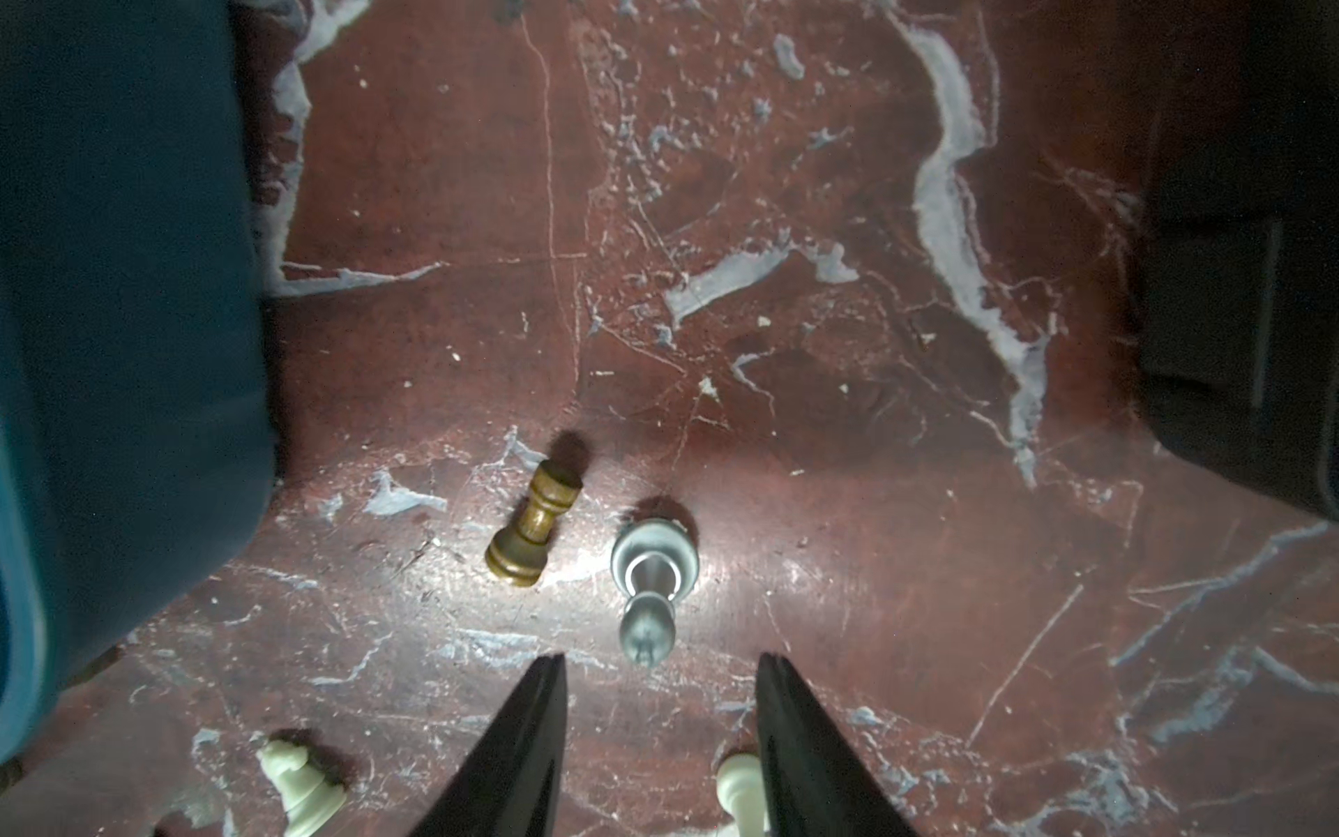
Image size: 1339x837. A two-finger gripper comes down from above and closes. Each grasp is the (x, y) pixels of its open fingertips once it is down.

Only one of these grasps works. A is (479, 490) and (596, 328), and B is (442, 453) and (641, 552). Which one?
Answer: B

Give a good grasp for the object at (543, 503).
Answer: [[446, 462], [630, 561]]

